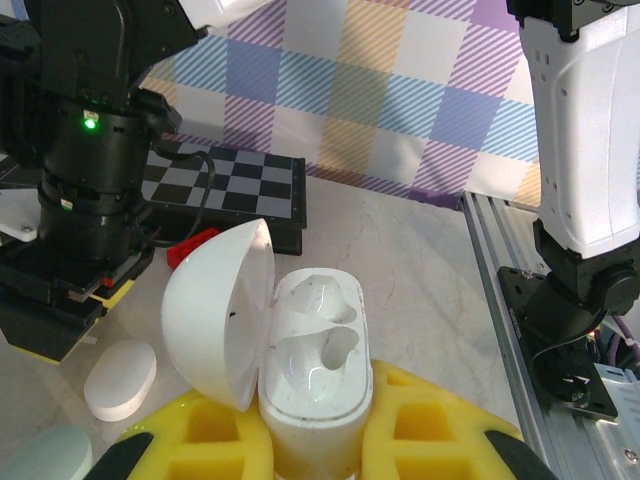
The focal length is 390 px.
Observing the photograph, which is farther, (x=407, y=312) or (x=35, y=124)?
(x=407, y=312)

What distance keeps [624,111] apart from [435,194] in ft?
1.50

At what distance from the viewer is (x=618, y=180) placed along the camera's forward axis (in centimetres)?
28.4

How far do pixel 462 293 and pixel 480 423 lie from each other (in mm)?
433

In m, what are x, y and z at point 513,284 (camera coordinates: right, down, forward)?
(0.245, 0.053, 0.481)

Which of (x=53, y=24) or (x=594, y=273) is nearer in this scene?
(x=53, y=24)

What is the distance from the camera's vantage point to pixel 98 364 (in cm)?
29.1

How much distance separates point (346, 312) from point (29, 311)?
0.25 m

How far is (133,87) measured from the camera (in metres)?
0.21

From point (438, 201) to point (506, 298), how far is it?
28.4cm

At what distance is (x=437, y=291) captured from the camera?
0.46m

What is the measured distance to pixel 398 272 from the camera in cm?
47.8

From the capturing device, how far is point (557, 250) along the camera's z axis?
359 millimetres

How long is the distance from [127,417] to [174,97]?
22.17 inches

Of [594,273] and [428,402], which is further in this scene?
[594,273]

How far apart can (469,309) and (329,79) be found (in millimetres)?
412

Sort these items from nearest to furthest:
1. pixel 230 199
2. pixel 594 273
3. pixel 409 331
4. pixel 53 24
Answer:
pixel 53 24, pixel 594 273, pixel 409 331, pixel 230 199

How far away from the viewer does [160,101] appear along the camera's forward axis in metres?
0.23

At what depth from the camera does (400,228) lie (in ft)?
1.83

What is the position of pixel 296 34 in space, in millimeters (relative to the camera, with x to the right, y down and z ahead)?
(-27, -317, 599)

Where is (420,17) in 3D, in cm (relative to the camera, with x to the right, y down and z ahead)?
(15.3, -32.2, 56.0)

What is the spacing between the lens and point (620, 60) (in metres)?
0.23

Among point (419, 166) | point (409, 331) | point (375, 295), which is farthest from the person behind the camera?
point (419, 166)
